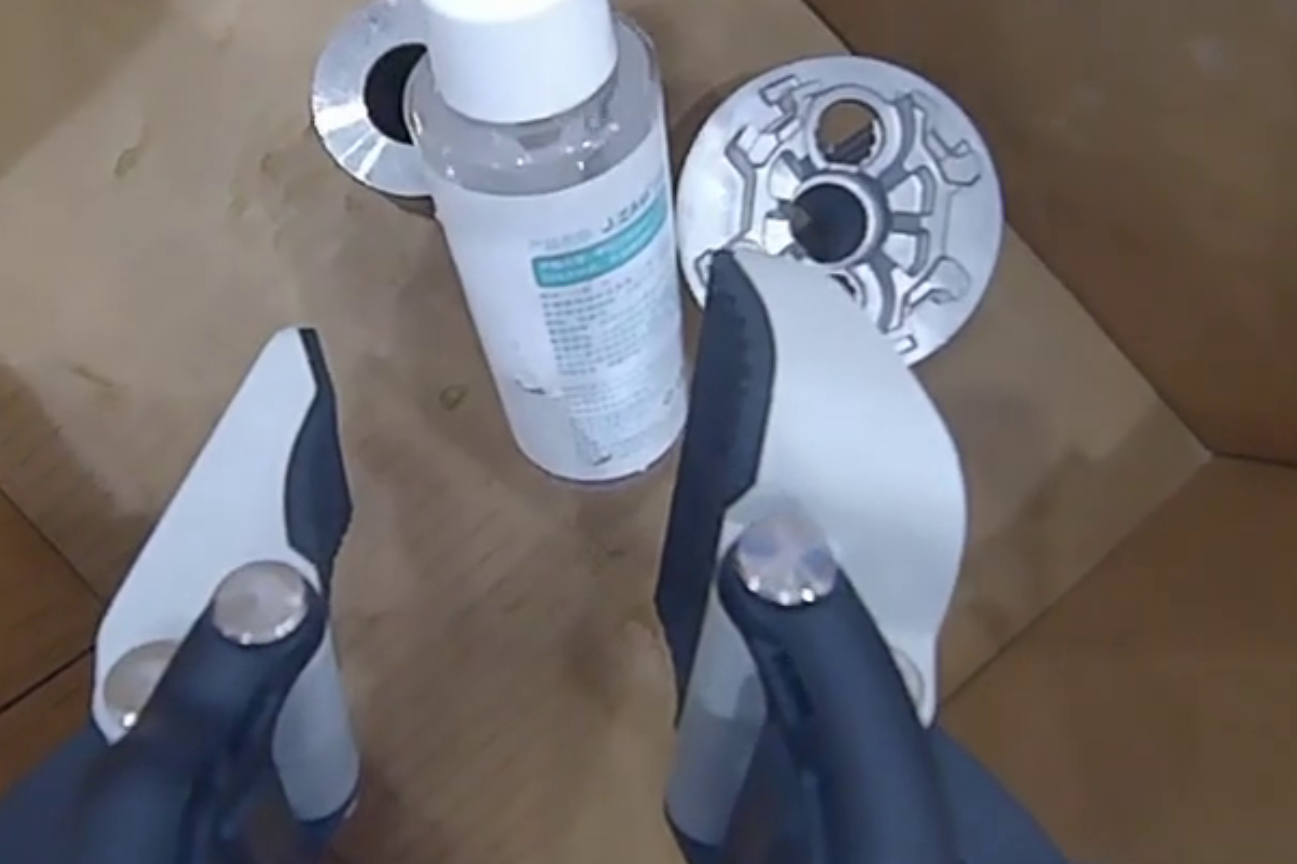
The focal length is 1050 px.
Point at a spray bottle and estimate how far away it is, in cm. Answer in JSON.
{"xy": [531, 104], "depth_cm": 14.5}
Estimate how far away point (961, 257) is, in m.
0.19
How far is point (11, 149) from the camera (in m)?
0.25
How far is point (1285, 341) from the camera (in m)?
0.18
